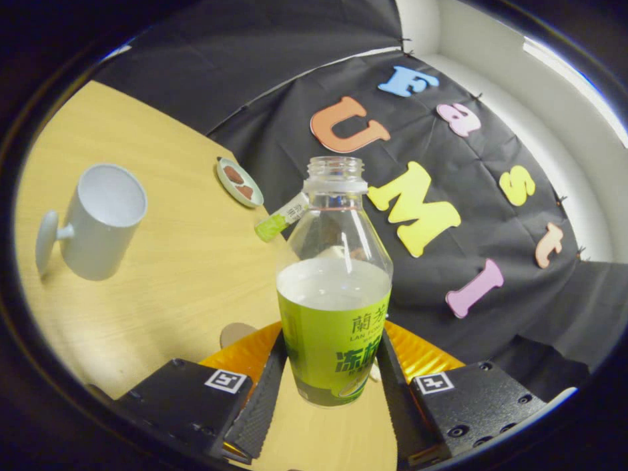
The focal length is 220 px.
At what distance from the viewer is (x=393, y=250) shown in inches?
28.13

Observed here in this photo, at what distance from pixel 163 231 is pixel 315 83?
40.55 inches

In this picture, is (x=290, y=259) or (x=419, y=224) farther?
(x=419, y=224)

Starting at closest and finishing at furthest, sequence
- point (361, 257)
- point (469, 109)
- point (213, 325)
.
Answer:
point (361, 257), point (213, 325), point (469, 109)

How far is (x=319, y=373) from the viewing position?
0.104 meters

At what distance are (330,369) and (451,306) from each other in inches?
29.90

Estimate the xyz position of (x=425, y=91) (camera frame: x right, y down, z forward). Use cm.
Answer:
(51.7, -82.5, 70.1)

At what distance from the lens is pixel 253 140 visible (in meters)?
0.829

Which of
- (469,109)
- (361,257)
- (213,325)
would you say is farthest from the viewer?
(469,109)

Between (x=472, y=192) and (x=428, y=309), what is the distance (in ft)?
1.794

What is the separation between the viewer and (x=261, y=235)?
0.590 m

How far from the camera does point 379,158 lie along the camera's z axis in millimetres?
739

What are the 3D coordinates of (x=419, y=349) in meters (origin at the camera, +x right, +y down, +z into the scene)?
(0.057, 0.074, 0.093)

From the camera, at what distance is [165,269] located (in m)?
0.243

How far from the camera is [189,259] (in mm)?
305

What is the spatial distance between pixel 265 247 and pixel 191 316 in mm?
378

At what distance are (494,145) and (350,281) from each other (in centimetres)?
109.4

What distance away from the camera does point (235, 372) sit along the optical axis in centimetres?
7.8

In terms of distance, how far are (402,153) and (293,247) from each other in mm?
800

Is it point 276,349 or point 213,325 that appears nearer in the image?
point 276,349

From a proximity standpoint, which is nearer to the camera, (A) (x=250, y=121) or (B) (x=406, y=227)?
(B) (x=406, y=227)

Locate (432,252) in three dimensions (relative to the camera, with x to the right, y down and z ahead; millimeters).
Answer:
(421, 69, 681)

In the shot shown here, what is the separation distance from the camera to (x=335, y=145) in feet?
2.525
